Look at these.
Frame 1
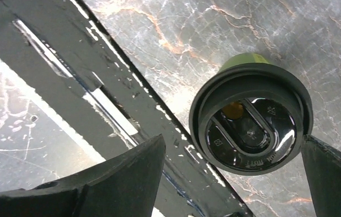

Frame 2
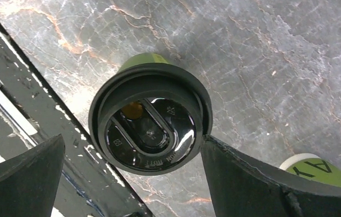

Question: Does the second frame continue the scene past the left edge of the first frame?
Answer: No

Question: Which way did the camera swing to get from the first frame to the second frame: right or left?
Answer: Right

